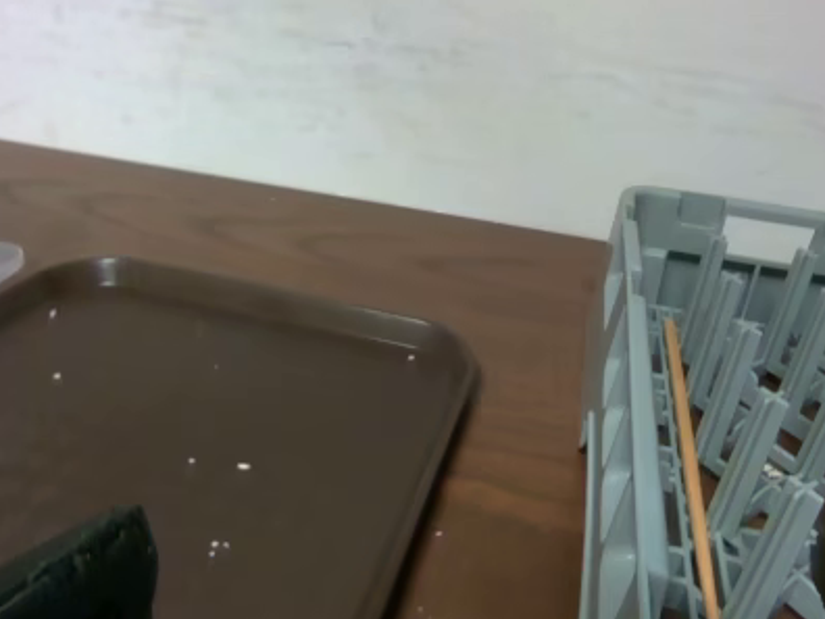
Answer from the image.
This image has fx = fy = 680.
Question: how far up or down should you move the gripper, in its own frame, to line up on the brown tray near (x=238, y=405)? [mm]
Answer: Down by 130 mm

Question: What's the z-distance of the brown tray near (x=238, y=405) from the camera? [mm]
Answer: 369 mm

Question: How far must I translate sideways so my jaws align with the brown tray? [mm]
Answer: Left by 131 mm

